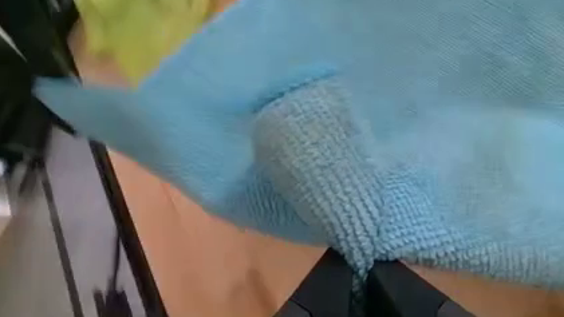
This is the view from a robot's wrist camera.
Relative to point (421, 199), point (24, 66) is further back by 98 mm.
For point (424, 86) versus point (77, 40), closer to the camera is point (424, 86).
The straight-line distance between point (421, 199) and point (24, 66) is 187 mm.
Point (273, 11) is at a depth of 266 mm.
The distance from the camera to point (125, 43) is 439 mm.
